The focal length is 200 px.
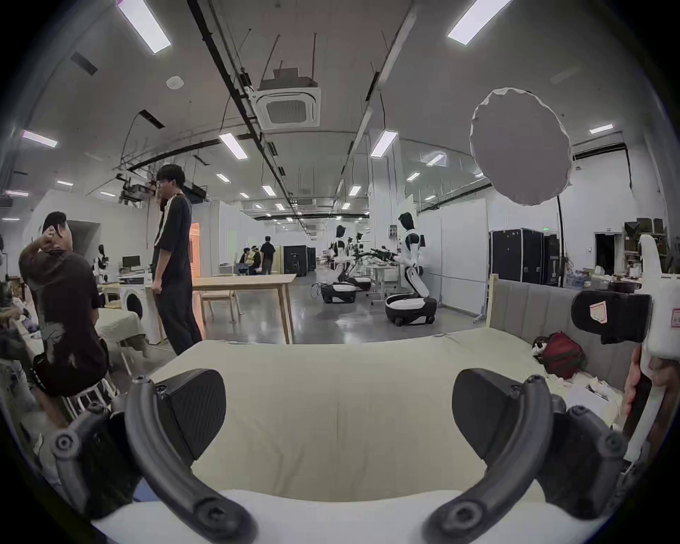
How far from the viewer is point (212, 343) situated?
3.484 ft

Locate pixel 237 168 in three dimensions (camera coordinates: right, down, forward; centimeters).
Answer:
(-410.1, -419.9, 669.4)

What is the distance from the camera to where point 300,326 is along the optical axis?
2.759 meters

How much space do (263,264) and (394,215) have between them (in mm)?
4263

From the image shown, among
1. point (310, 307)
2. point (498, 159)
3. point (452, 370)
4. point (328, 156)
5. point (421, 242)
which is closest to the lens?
point (452, 370)

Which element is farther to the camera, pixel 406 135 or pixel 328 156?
pixel 328 156

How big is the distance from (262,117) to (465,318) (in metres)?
4.417

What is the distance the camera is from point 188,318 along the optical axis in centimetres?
124.8

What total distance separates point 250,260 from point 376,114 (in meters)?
5.802

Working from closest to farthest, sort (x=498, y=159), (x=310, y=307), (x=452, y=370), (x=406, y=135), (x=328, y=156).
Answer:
(x=452, y=370), (x=498, y=159), (x=310, y=307), (x=406, y=135), (x=328, y=156)

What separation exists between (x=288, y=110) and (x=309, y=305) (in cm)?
350.9

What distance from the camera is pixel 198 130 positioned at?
398.1cm

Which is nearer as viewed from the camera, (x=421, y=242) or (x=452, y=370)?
(x=452, y=370)

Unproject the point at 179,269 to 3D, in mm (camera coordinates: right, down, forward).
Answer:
(-1141, -25, 1134)

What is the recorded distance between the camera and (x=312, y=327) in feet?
8.782

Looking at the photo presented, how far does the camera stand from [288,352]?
1029 millimetres

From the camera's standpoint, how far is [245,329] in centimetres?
254.7

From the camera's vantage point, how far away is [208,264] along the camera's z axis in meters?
5.957

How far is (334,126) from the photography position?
511.5 cm

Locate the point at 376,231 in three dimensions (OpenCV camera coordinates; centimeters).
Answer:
(109.5, -125.7, 591.0)

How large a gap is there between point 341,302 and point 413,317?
70.47 inches

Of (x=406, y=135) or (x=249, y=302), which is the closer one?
(x=249, y=302)

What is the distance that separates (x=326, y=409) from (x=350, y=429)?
12.5cm
